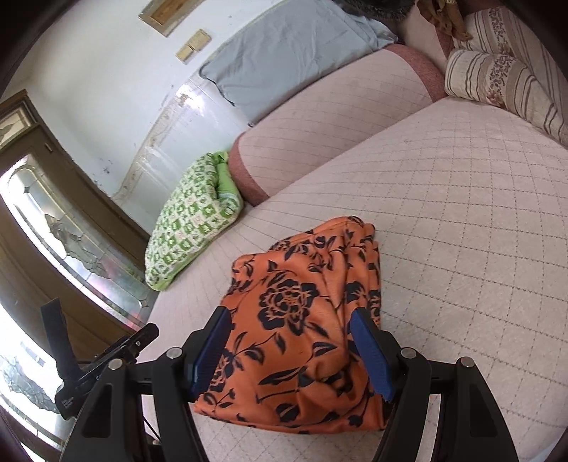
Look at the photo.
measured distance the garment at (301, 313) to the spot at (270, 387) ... 0.079 m.
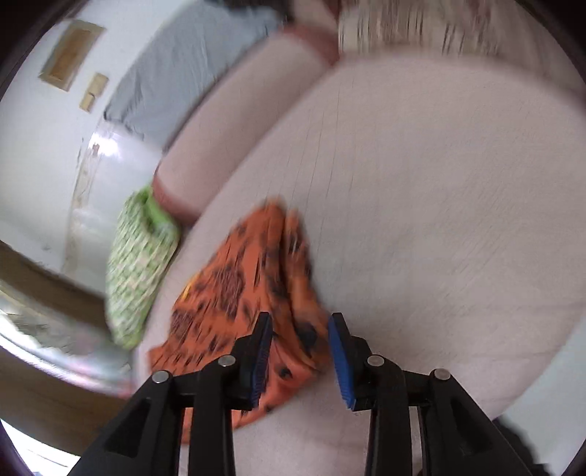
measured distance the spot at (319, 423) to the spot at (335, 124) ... 0.448 m.
